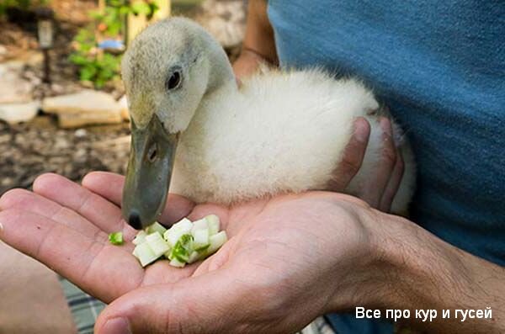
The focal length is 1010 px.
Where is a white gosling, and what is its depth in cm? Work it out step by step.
Position in the image: (248, 119)
Endpoints: (122, 73), (412, 179)
Size in the image = √((412 − 122)² + (179 − 73)²) = 309 px
Actual size ≈ 18.0 cm
Depth = focal length × actual size / size in the image = 1010 × 18.0 / 309 = 58.8 cm
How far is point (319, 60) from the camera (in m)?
0.652
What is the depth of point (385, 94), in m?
0.613
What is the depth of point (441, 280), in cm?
52.3
